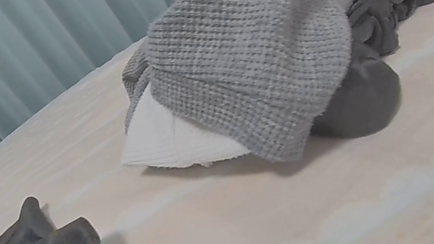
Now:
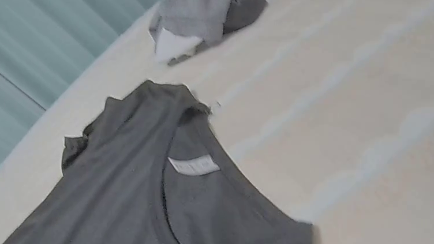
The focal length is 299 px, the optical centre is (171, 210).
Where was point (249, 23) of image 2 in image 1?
[372, 129]
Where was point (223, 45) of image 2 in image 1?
[304, 179]
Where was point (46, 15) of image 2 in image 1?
[19, 34]
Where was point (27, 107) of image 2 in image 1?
out of view
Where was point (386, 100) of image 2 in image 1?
out of view
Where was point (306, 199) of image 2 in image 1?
out of view
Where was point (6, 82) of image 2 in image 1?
out of view
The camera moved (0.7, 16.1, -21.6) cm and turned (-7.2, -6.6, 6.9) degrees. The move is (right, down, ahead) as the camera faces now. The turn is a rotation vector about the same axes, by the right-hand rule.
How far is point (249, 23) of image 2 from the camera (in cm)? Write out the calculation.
Match in image 1: (372, 129)
Lens distortion: too large to triangulate
Depth ≈ 32.1 cm
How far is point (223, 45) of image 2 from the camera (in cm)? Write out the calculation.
Match in image 1: (304, 179)
Lens distortion: too large to triangulate
Depth ≈ 33.2 cm
